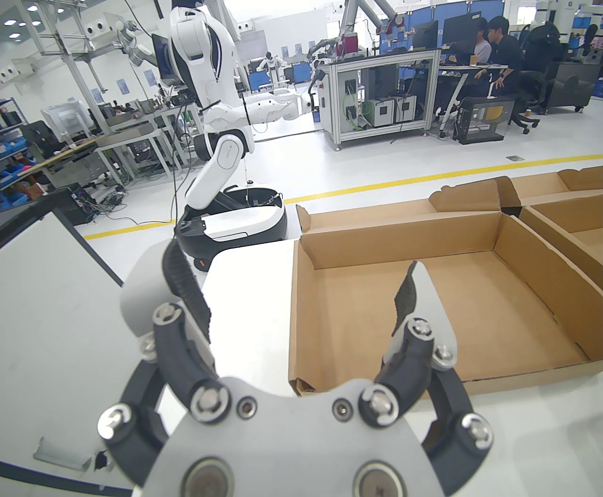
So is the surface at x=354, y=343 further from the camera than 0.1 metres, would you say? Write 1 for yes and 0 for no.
1
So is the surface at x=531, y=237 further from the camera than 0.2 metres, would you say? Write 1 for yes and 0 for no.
1
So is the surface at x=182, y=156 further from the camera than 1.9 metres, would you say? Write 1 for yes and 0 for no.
1
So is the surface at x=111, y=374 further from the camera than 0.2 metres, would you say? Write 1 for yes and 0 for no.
1
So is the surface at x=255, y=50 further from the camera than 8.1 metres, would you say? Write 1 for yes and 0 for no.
0
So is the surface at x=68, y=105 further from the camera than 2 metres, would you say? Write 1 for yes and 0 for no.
1
